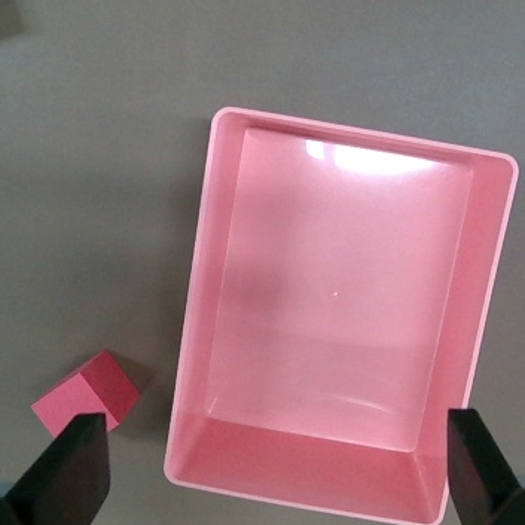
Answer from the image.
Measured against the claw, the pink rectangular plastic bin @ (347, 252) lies right.
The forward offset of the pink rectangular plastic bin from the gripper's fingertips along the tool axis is 15.2 in.
